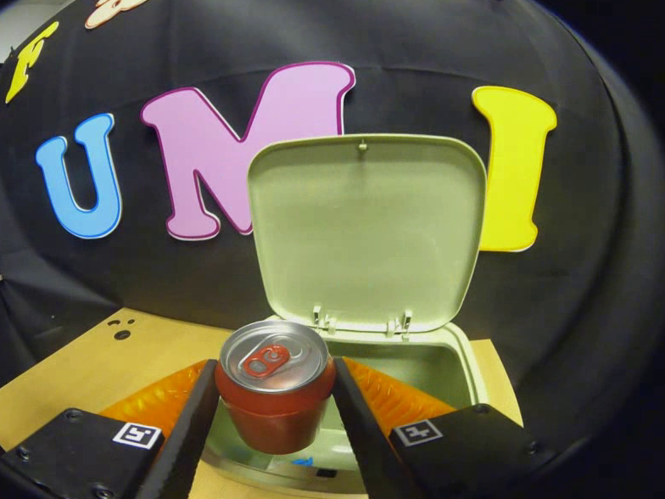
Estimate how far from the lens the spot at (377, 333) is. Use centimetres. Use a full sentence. Relative to the camera, the spot at (377, 333) sits at a depth of 26.2 centimetres.
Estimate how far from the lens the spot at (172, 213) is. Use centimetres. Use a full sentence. Relative to the camera, the spot at (172, 213) sits at a depth of 41.3 centimetres.
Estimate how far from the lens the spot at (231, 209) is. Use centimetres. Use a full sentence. Relative to the camera, the spot at (231, 209) sits at a depth of 40.1 centimetres.
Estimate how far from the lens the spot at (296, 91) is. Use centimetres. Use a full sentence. Relative to the camera, the spot at (296, 91) sits at a depth of 30.5 centimetres.
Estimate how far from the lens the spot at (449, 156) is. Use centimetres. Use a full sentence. Relative to the camera, the spot at (449, 156) sits at a depth of 17.7 centimetres.
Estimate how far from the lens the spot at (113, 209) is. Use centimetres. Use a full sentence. Relative to the camera, the spot at (113, 209) sits at a depth of 40.8 centimetres.
